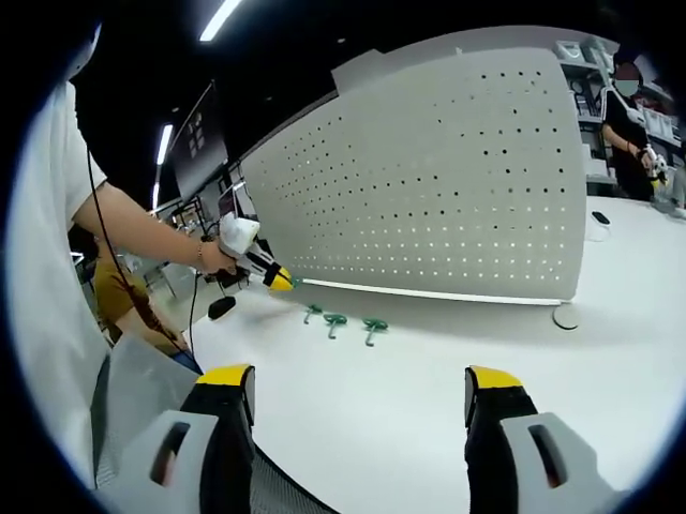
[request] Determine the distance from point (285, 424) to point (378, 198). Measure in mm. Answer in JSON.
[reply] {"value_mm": 358}
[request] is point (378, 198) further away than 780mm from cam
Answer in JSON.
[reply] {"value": false}
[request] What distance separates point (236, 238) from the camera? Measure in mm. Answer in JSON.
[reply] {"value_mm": 386}
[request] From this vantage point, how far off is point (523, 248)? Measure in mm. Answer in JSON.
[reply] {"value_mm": 255}
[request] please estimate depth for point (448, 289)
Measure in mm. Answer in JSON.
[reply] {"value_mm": 362}
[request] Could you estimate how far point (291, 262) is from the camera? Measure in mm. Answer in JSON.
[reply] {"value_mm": 602}
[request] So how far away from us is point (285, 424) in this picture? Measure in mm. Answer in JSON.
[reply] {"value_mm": 221}
